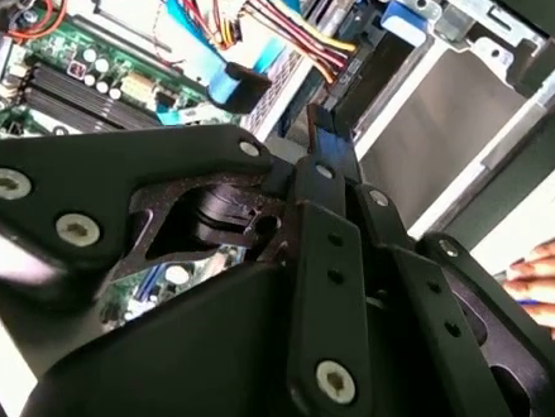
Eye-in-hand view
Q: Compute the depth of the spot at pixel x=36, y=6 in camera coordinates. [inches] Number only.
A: 12.2
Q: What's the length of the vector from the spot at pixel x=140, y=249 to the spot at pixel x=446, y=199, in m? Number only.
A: 0.149
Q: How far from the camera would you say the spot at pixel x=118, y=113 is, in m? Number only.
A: 0.345
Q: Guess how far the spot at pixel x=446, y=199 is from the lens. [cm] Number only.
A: 21.0
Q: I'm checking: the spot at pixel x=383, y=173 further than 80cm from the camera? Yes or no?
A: No.
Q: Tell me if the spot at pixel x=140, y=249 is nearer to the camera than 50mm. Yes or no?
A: No.
